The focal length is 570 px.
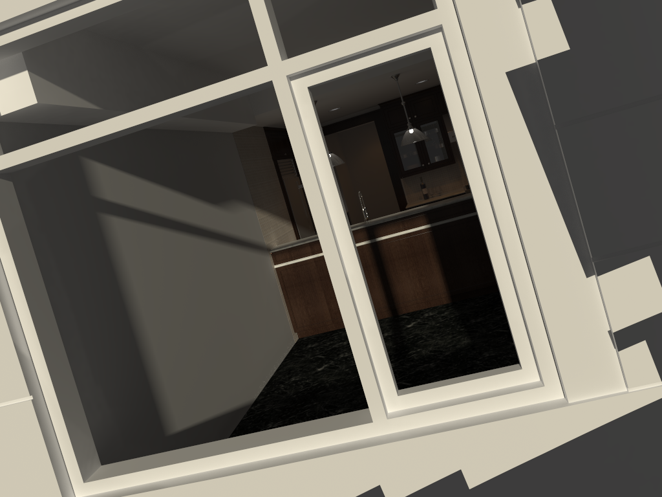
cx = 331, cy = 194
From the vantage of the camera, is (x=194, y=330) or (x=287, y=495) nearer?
(x=287, y=495)

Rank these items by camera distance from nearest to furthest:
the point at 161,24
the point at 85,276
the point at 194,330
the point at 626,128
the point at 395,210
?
the point at 626,128
the point at 85,276
the point at 161,24
the point at 194,330
the point at 395,210

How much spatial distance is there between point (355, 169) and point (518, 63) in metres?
11.0

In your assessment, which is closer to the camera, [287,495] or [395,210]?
[287,495]

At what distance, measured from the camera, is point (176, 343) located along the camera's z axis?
406cm

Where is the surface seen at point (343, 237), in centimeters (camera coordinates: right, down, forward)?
(6, 19, 250)

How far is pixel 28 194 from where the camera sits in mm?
3054

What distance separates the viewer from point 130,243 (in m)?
3.86

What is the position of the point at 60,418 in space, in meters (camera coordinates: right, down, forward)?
(-1.29, 1.07, 2.73)

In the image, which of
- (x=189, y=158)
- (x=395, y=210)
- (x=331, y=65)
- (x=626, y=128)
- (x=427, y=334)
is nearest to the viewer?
(x=626, y=128)

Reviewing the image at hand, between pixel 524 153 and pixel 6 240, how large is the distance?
2368mm

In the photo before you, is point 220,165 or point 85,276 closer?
point 85,276

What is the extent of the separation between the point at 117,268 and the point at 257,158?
3.54 m

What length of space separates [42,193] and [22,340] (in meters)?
0.85

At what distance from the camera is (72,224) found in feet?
10.9

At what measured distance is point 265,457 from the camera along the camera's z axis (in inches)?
101

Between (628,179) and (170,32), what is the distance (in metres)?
3.09

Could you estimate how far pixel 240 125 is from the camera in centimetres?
597

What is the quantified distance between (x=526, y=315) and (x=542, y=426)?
440 mm

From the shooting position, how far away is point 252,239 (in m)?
6.10

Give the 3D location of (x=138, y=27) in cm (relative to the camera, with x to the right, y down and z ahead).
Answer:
(-125, -108, 370)

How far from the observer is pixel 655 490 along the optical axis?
2247 mm

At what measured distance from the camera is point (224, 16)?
13.1ft
